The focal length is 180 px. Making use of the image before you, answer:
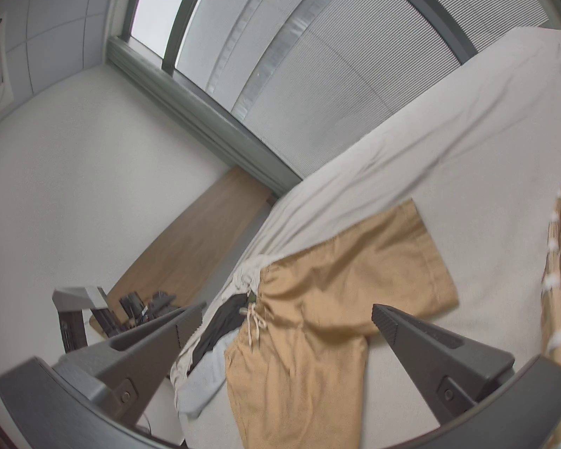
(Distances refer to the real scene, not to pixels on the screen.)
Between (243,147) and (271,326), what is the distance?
1.24 meters

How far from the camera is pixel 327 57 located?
77.7 centimetres

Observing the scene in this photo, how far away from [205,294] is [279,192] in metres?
0.96

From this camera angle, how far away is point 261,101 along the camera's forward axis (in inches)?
45.03

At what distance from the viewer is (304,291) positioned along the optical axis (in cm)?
40.0

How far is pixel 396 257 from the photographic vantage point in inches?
10.39

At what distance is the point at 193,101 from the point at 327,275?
150.6 centimetres

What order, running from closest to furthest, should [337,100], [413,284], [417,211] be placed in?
[413,284], [417,211], [337,100]

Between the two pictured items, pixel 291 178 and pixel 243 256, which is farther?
pixel 291 178

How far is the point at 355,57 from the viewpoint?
2.359 ft

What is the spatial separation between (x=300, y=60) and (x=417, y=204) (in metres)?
1.10

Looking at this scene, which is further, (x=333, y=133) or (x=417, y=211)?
(x=333, y=133)

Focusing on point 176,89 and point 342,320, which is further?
point 176,89

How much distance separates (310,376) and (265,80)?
1438 mm

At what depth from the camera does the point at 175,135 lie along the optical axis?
1319 mm

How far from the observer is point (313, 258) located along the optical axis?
472 millimetres

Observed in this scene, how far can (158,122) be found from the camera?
1261 millimetres

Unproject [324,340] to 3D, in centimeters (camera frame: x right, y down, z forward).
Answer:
(7.0, 18.6, 26.2)

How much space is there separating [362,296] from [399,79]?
109.8cm

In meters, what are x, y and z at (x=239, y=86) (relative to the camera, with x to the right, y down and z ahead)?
(-0.307, -1.004, 1.120)

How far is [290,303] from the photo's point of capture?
40.2cm

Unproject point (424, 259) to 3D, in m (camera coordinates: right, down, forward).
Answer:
(0.206, 0.052, 0.217)

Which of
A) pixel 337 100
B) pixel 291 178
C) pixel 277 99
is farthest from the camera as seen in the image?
pixel 291 178
